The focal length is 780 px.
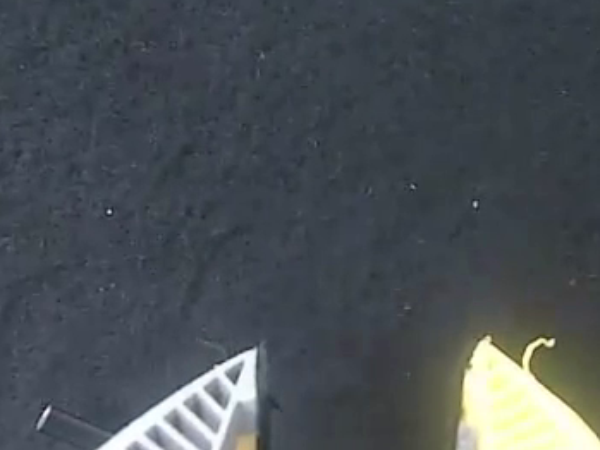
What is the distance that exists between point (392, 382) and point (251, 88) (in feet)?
0.272

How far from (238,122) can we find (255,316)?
5.1cm

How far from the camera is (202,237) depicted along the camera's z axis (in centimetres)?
18.5

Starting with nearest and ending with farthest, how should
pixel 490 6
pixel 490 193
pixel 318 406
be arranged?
1. pixel 318 406
2. pixel 490 193
3. pixel 490 6

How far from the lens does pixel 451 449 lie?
0.553 ft

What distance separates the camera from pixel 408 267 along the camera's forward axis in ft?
0.608

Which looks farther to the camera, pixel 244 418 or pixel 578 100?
pixel 578 100

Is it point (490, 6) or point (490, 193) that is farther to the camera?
point (490, 6)

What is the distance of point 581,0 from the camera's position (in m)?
0.220

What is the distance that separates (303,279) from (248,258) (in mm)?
14

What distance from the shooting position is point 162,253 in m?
0.183

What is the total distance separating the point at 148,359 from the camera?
173 mm

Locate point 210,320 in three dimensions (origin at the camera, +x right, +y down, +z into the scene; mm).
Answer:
(-20, 22, 178)

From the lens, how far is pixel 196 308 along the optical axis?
0.179 meters

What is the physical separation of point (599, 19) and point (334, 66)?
0.077 metres

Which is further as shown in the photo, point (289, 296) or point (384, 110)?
point (384, 110)

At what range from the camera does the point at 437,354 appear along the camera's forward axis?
0.177m

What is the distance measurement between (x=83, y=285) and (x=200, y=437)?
0.082 meters

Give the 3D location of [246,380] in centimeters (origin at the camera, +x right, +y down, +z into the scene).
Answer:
(-0.8, 2.4, 11.9)

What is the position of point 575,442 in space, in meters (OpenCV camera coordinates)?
(0.035, 0.028, 0.097)

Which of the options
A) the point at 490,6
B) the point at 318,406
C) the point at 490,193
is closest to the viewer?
the point at 318,406

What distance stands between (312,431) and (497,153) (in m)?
0.085

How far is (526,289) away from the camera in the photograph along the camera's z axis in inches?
7.27
